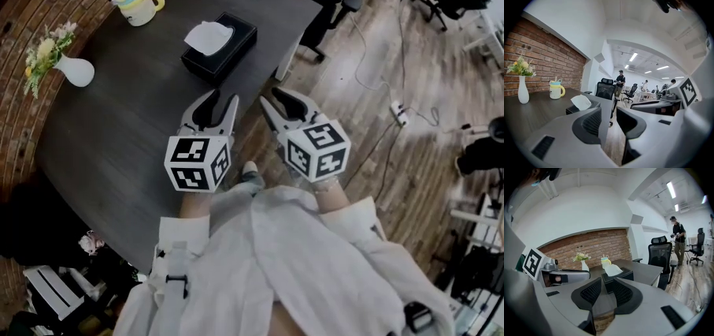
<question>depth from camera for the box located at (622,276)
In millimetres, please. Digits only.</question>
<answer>289</answer>
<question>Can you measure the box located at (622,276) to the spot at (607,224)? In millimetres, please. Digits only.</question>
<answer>898</answer>
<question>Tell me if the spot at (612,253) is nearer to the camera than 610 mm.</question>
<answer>no</answer>
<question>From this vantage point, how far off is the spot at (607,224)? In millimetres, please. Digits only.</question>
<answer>855</answer>
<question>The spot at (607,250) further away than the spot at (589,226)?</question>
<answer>yes</answer>
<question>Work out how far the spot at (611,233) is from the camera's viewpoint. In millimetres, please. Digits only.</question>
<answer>1018</answer>
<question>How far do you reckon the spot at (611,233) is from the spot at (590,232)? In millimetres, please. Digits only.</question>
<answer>435</answer>
